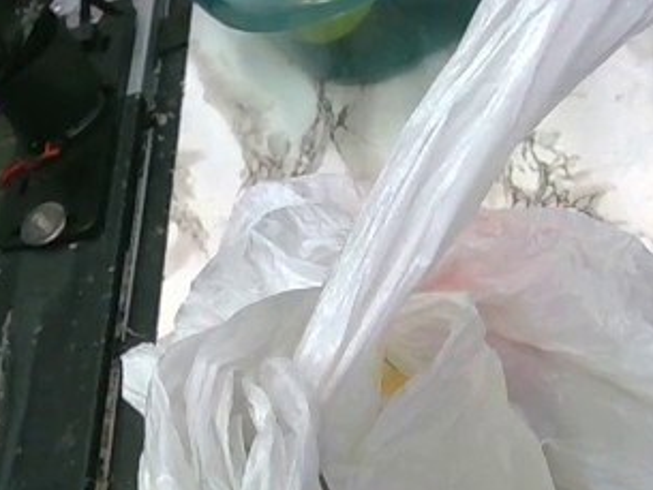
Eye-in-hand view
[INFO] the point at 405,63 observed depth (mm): 480
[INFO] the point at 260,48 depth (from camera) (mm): 531
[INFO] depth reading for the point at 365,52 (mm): 476
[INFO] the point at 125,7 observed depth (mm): 589
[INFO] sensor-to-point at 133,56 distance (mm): 570
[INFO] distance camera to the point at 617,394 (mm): 214
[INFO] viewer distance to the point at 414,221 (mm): 118
